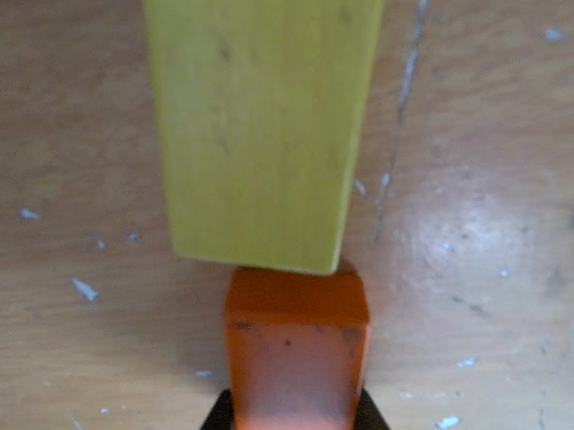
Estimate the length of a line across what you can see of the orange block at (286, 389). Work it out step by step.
Actual size: about 2.8 cm
Opposite edges: (232, 389), (360, 389)
Size in pixels = 360 - 232 = 128 px
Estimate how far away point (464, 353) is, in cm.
8.3
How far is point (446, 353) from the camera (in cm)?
8.4
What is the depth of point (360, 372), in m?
0.069
